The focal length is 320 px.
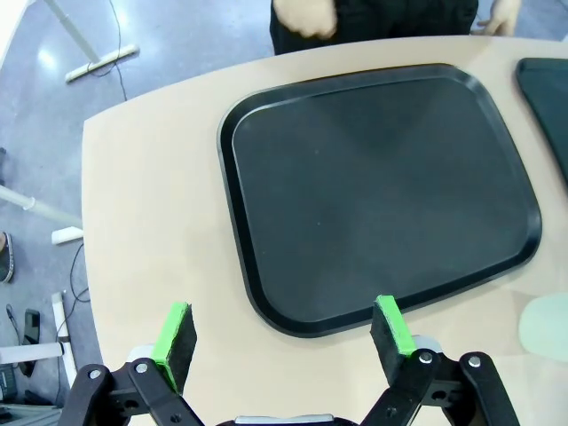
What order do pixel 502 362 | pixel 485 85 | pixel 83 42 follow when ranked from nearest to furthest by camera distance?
pixel 502 362 < pixel 485 85 < pixel 83 42

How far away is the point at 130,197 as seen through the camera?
338 millimetres

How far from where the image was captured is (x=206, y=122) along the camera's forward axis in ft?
1.170

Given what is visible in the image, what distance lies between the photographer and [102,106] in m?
1.434

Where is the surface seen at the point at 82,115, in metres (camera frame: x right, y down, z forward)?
(-1.083, -0.553, 1.429)

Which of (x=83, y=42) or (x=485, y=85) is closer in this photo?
(x=485, y=85)

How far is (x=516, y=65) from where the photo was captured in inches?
13.84

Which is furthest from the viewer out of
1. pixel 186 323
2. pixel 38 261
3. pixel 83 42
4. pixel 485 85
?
pixel 83 42

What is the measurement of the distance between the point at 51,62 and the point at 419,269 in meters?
2.412

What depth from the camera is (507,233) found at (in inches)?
11.92

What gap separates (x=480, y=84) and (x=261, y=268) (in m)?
0.358

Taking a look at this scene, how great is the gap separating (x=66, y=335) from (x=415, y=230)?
1.428 m

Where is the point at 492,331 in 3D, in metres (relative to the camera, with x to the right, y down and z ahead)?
(0.226, 0.122, 0.282)

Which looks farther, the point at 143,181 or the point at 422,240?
the point at 143,181

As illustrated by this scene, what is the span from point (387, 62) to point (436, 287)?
0.924ft

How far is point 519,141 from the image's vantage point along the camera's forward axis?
333 millimetres

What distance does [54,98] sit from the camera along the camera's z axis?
1.490m

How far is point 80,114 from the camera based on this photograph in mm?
1434

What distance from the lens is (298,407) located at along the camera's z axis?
0.277 meters

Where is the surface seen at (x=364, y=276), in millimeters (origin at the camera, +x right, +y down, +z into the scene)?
(79, 56, 302)

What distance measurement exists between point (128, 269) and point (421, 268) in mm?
307

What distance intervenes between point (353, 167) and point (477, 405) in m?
0.283

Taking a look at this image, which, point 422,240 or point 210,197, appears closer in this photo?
point 422,240
